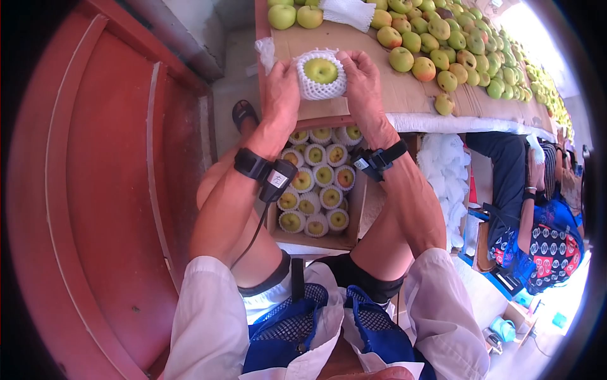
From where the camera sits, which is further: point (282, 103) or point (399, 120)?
point (399, 120)

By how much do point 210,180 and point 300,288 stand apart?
309 millimetres

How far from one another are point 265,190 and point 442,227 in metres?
0.308

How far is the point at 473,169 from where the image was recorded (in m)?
0.621

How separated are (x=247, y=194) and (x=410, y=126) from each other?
0.352 meters

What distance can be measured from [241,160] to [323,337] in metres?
0.278

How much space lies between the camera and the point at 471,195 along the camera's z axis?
66.4 cm

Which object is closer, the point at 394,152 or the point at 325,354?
the point at 325,354

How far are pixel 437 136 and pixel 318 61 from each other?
0.455 m

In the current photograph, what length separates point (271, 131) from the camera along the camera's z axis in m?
0.267

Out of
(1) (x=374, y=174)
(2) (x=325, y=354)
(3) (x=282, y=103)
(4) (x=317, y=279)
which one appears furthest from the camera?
(4) (x=317, y=279)

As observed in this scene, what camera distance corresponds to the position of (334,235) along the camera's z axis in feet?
2.236

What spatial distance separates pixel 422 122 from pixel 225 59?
3.044 feet

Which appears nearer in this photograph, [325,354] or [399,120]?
[325,354]

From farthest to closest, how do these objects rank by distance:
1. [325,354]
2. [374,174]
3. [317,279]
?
[317,279]
[374,174]
[325,354]

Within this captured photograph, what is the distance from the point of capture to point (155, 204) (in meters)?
0.393

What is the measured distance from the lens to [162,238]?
1.299 ft

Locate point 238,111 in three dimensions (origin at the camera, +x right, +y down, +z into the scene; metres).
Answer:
(-0.265, -0.357, 0.730)

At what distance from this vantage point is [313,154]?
0.615 metres

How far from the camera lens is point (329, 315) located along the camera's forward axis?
0.254 meters

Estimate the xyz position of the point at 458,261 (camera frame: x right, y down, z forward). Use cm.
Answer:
(87.1, 36.1, 76.9)

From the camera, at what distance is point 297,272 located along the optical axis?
0.471 m

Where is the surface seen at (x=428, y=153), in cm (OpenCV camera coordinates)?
(40.1, -13.8, 50.7)
